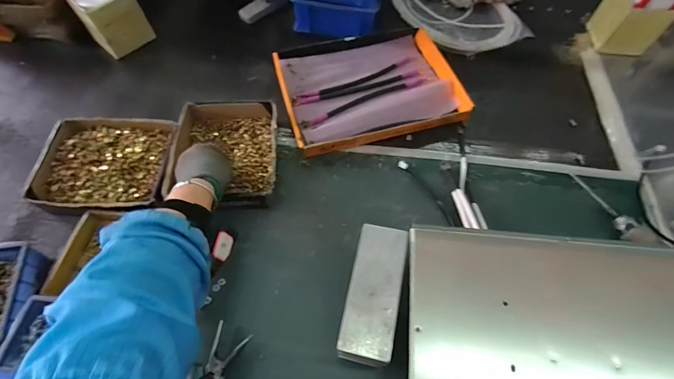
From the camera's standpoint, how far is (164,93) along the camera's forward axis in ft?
2.398

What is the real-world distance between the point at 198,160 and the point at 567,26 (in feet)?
2.985

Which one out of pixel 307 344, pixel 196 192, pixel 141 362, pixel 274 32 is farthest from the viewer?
pixel 274 32

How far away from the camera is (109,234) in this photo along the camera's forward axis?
1.100ft

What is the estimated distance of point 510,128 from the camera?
0.692 m

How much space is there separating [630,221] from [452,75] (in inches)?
15.82

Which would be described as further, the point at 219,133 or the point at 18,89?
the point at 18,89

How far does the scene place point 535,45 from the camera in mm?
768

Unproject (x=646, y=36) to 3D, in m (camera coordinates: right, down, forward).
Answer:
(0.682, -0.337, 0.745)

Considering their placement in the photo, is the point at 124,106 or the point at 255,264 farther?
the point at 124,106

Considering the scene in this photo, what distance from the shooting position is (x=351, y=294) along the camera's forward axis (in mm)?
413

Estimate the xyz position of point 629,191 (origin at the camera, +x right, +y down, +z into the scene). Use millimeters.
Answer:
(520, 4, 602)

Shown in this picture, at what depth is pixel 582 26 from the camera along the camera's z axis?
0.825 m

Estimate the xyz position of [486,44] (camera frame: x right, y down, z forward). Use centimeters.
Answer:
(34.1, -33.2, 77.6)

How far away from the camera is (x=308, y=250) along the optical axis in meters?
0.560

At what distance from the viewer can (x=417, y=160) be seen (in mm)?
645

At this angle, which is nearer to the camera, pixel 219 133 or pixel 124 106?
pixel 219 133

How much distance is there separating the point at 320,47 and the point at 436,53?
9.89 inches

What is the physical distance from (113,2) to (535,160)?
89.1 cm

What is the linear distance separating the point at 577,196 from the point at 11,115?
1112 mm

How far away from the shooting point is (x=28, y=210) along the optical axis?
0.589 m

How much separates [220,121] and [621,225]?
2.380ft

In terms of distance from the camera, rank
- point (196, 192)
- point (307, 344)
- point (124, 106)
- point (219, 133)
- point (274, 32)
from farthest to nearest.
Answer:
1. point (274, 32)
2. point (124, 106)
3. point (219, 133)
4. point (307, 344)
5. point (196, 192)
